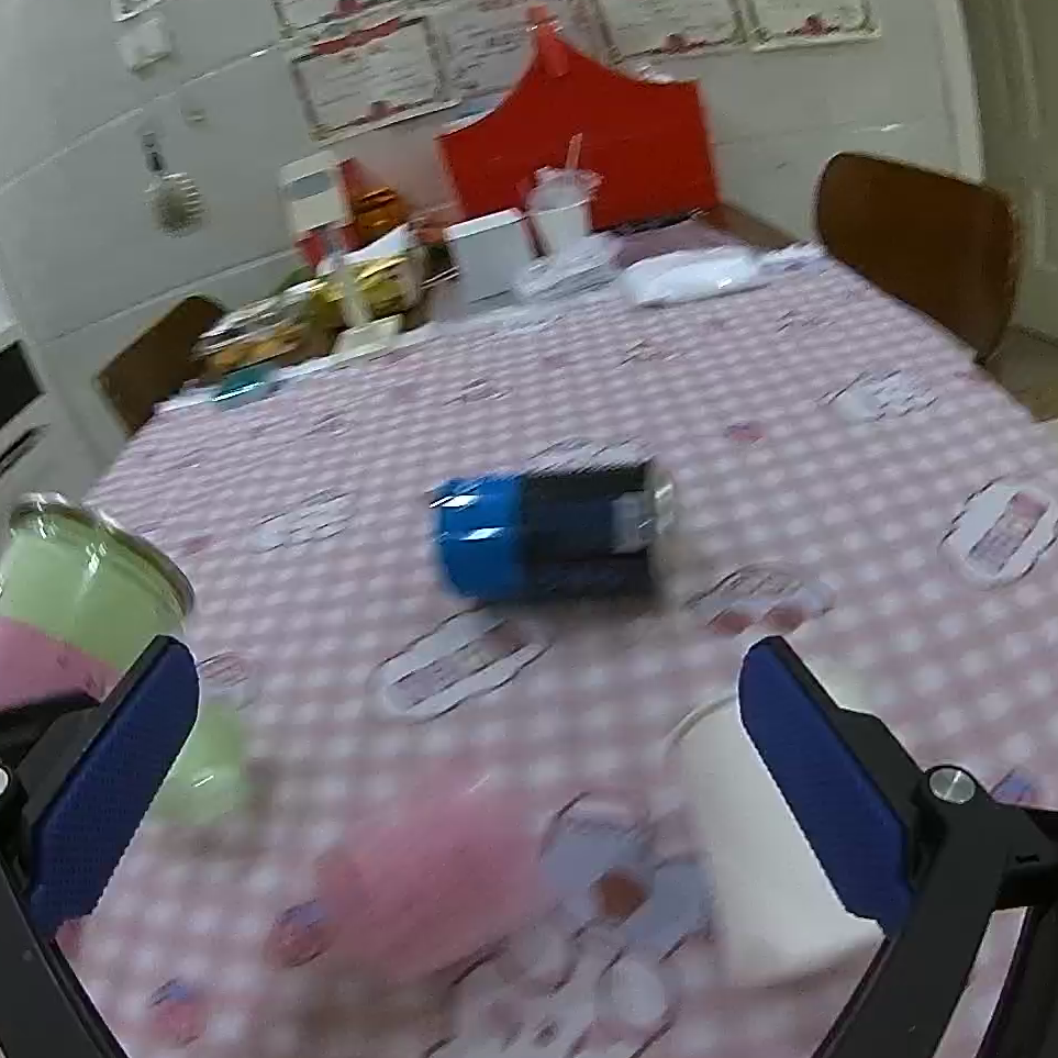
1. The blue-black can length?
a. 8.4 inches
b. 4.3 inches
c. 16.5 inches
b
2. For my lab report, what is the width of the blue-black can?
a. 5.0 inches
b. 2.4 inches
b
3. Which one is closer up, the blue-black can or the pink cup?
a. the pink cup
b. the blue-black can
a
